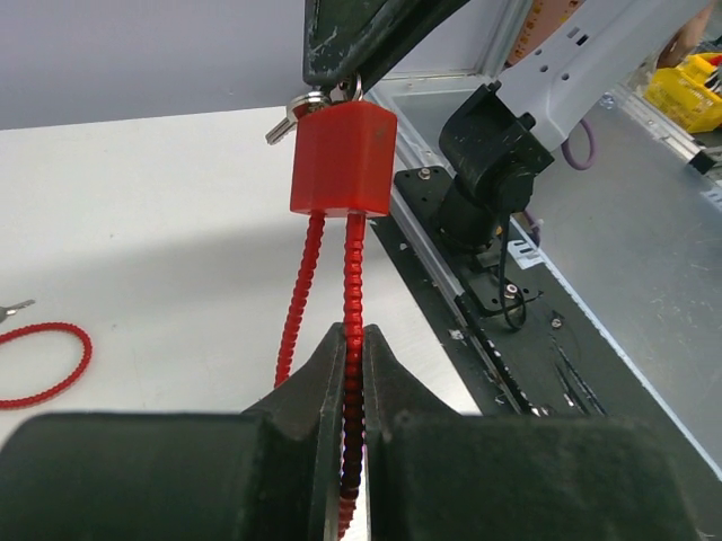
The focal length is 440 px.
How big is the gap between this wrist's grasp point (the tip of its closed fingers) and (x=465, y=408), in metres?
0.242

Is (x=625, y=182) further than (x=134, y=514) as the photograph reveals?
Yes

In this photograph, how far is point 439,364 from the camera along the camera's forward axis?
37.6 cm

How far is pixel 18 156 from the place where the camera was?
0.423 m

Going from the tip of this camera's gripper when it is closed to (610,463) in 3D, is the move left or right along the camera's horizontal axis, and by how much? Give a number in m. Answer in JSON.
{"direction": "right", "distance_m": 0.022}

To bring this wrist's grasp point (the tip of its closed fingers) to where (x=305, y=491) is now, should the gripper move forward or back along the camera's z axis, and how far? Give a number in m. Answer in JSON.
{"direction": "back", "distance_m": 0.095}

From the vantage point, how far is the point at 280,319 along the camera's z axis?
37.2 cm

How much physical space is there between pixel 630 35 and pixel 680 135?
0.552 m

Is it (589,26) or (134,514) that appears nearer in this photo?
(134,514)

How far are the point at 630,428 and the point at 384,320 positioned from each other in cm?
35.9

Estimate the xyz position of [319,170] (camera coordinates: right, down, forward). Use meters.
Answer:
(-0.013, -0.030, 0.126)

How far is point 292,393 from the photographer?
0.087 meters

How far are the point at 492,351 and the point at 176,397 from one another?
0.872 ft

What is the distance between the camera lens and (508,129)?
34.4cm

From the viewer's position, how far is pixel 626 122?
0.716 metres

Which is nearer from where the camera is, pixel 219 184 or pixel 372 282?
pixel 372 282

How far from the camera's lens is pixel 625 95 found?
0.779 meters

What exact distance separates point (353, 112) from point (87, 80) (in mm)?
517

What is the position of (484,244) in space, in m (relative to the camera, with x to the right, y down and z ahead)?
(0.123, -0.033, 0.447)

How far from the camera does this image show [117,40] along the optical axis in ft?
1.567

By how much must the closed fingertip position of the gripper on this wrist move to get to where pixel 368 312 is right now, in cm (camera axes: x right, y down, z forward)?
(0.8, 1.4, 24.4)

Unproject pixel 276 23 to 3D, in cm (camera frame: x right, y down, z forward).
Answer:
(-10.8, -31.5, 53.9)

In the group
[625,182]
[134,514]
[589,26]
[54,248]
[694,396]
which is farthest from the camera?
[625,182]

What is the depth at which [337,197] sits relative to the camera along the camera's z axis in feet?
0.403

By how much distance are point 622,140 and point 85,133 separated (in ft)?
2.402

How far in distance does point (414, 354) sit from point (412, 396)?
29.6cm

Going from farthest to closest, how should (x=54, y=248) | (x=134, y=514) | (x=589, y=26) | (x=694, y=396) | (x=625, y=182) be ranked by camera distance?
(x=625, y=182), (x=694, y=396), (x=54, y=248), (x=589, y=26), (x=134, y=514)
